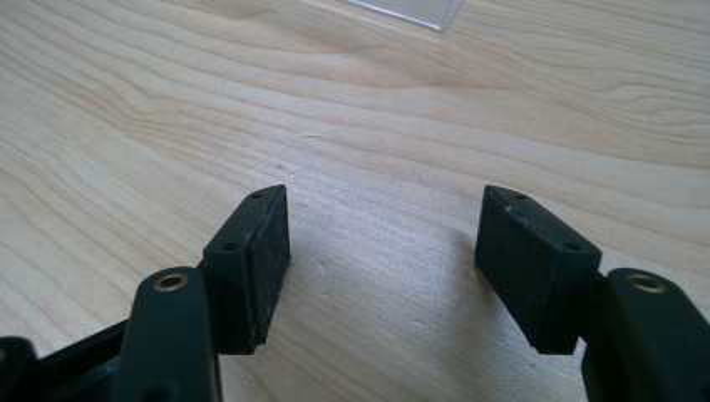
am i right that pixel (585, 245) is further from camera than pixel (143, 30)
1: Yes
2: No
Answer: 2
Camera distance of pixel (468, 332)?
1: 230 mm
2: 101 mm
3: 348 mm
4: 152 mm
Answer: 2
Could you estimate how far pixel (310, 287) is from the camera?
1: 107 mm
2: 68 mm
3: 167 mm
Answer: 1
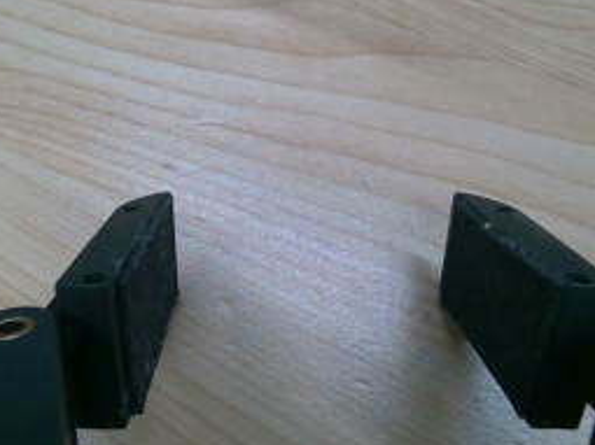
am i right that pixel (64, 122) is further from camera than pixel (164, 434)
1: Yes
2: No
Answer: 1
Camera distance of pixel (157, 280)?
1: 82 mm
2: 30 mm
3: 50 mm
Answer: 1
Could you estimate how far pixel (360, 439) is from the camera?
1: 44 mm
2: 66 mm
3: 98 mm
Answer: 3
